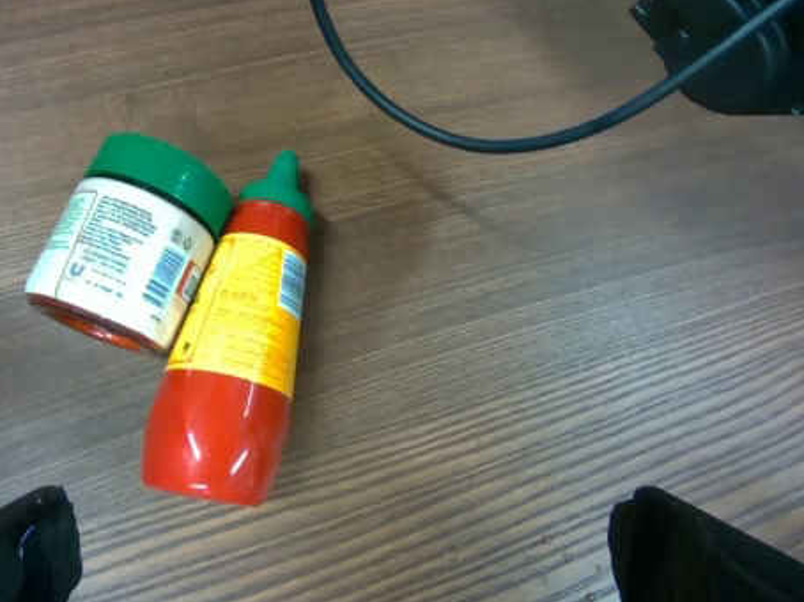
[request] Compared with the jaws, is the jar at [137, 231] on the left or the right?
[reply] Left, as far as I can tell.
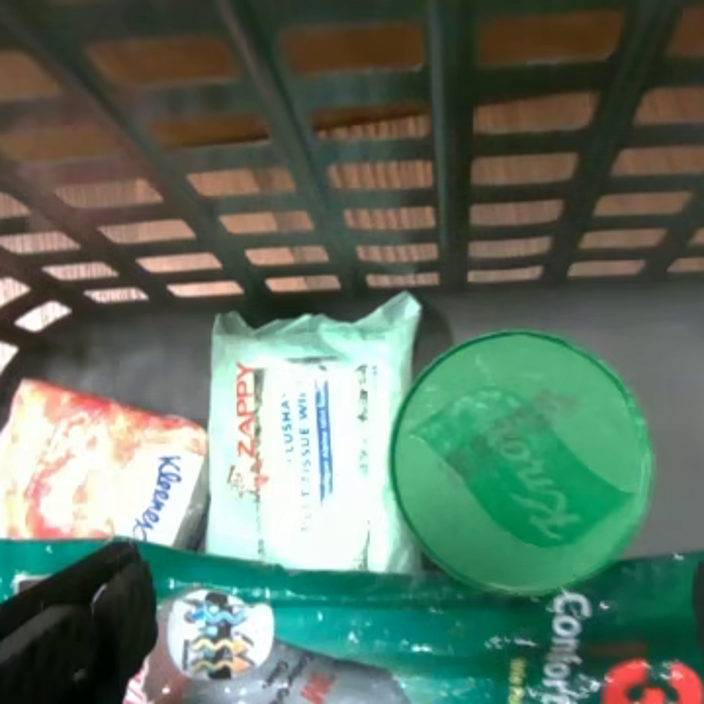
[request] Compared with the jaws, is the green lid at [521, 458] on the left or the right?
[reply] Right, as far as I can tell.
